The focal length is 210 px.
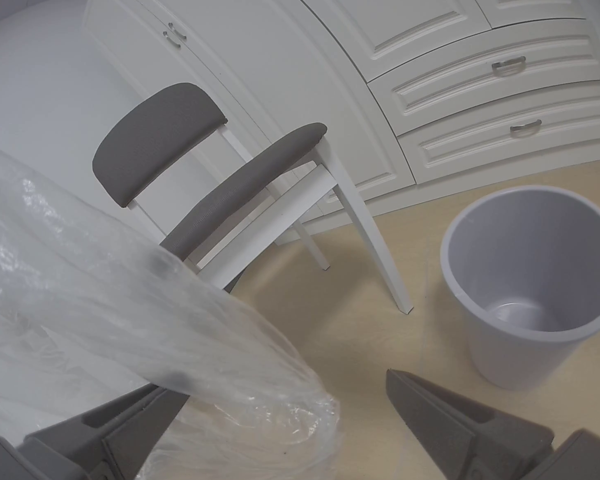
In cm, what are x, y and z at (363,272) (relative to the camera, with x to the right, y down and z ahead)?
(20.1, 9.9, 65.9)

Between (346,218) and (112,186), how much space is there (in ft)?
2.798

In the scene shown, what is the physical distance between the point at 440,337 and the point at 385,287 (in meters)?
0.214

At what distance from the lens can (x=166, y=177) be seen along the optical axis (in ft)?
3.297

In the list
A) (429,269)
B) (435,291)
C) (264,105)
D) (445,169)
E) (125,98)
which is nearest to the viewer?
(435,291)

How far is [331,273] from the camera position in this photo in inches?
29.62

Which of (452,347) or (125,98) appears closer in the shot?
(452,347)

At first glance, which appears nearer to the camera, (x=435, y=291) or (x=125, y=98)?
(x=435, y=291)

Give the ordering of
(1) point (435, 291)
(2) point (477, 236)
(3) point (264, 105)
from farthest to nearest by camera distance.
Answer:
(3) point (264, 105)
(1) point (435, 291)
(2) point (477, 236)

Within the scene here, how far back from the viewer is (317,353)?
514 millimetres

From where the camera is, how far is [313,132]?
0.882 ft

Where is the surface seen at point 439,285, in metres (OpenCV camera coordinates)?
(0.338, 0.099, 0.458)

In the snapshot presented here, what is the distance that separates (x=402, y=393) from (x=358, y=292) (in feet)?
1.826

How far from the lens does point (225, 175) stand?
99.8 cm

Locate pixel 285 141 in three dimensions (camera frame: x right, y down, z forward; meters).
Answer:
(-0.018, -0.132, 0.277)

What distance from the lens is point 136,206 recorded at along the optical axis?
1.638ft

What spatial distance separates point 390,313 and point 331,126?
1.974ft

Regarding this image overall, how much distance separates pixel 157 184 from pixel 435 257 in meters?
1.243

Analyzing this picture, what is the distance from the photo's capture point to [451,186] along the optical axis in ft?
2.139

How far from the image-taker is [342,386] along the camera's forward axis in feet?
1.311

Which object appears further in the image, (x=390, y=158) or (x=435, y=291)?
(x=390, y=158)

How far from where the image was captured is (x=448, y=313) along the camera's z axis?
390 mm

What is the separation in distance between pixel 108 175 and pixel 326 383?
77.6 cm
